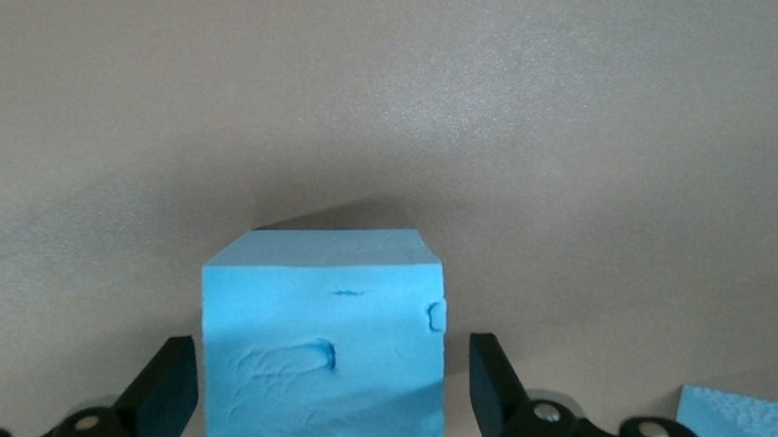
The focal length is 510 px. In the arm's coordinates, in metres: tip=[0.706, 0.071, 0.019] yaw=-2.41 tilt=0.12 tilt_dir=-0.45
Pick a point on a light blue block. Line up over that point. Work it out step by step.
Light blue block: pixel (327, 321)
Spot straight below the gripper: (333, 347)
Error right in the picture ≈ 0.004 m
Error up in the picture ≈ 0.024 m
Picture right, in the arm's axes = (cos(yaw), sin(yaw)) = (cos(-2.41), sin(-2.41)) = (-0.744, -0.668)
Picture up, in the arm's axes = (-sin(yaw), cos(yaw)) = (0.668, -0.744)
Move = error right × picture right + error up × picture up = 0.004 × (-0.744, -0.668) + 0.024 × (0.668, -0.744) = (0.013, -0.021) m
New position = tip + move = (0.706, 0.071) + (0.013, -0.021) = (0.719, 0.050) m
Distance to move = √(0.013² + (-0.021)²) = 0.025 m
Lined up before the move (within 0.02 m)? 0.025 ≥ 0.02, so no
